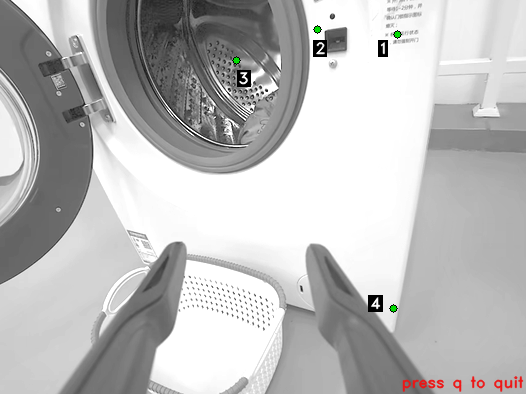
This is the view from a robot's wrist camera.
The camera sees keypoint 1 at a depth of 27.4 cm.
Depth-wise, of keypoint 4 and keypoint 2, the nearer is keypoint 2.
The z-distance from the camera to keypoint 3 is 69.0 cm.
